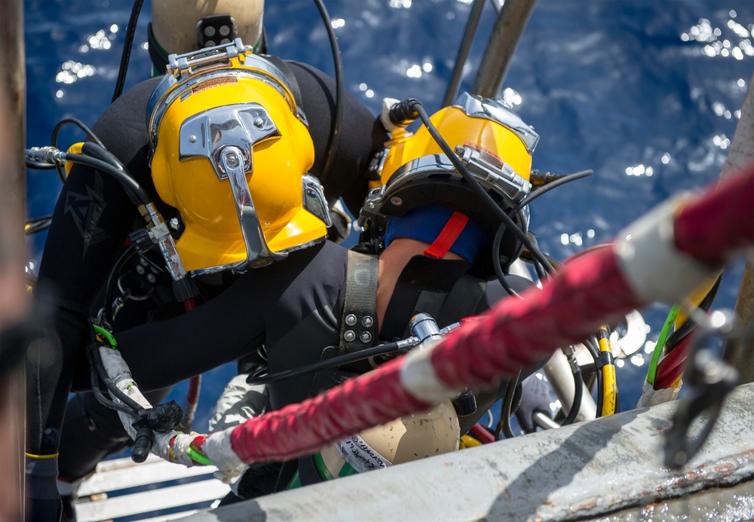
Q: From the camera, how far is the yellow cable at (608, 375), in meters? No need to be exact. Number only.
A: 2.0
Q: Does the camera see the point at (1, 66) at a greater distance than the yellow diving helmet at (233, 160)?
A: no
Q: What's the camera's distance to the nylon harness strap at (359, 303), in meters? No need to be exact. Number only.
A: 1.8
Q: Say the depth of the green cable at (661, 344). Measure in meters. No need to be exact. Number only.
A: 1.7
Q: Please report the distance between the lens and the point at (419, 228). Measure in meters. No need to be exact. Number only.
A: 1.9
